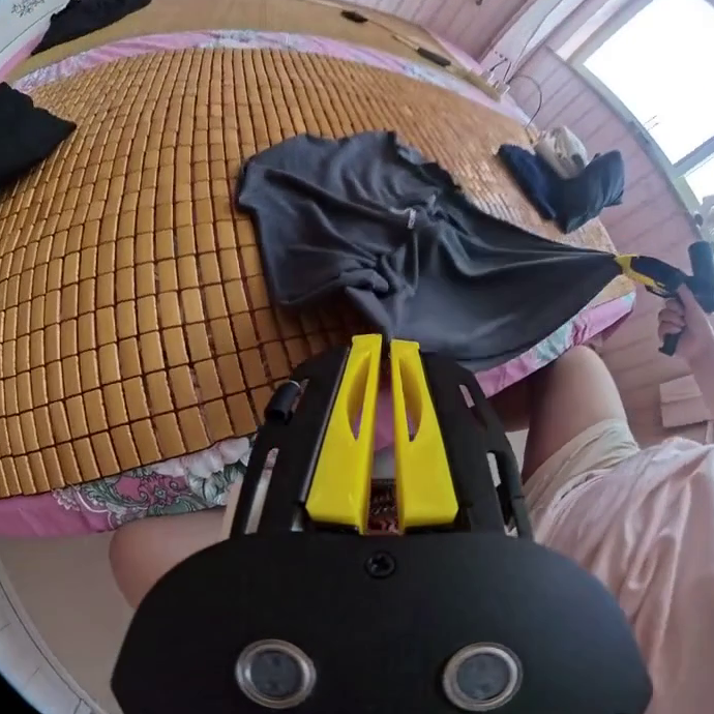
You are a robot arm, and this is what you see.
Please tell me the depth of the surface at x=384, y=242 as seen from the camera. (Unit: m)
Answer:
0.369 m.
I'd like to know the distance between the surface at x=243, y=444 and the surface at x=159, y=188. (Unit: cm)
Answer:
Around 35.3 cm.
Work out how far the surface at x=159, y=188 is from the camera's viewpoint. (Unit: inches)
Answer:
The depth is 12.3 in.
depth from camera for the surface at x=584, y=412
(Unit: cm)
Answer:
Approximately 41.3 cm.
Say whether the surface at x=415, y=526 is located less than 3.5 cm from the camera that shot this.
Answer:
no
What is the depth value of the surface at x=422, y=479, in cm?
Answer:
Roughly 6.8 cm.
